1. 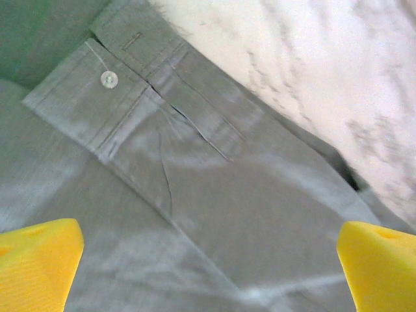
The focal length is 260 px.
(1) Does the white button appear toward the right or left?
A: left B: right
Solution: A
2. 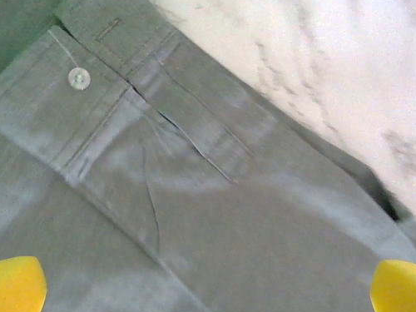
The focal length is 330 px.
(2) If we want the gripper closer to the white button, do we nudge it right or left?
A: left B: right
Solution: A
